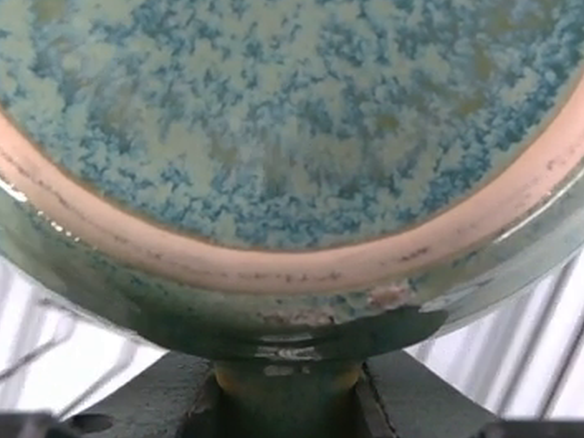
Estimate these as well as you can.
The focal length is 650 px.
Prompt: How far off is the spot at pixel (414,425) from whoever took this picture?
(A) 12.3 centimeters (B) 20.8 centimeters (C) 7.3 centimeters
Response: (C)

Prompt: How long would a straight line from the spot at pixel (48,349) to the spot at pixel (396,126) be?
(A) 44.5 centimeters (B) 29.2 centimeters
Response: (B)

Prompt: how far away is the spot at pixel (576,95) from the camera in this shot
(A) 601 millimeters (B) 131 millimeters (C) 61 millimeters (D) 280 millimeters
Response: (C)

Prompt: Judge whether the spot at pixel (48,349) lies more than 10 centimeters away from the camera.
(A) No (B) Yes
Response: (B)

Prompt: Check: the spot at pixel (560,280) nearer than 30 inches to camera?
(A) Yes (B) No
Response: (A)

